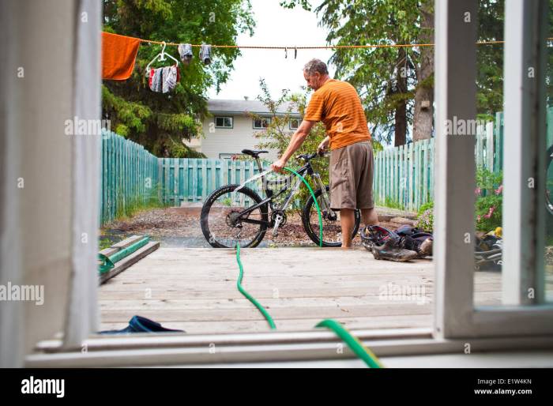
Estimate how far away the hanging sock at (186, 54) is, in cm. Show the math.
Opposite edges: (185, 43), (185, 63)
Actual size ≈ 34.9 cm
Size in the image = 63 − 43 = 20 px
Focal length ≈ 400 px
Depth = focal length × actual size / size in the image = 400 × 34.9 / 20 = 698.0 cm
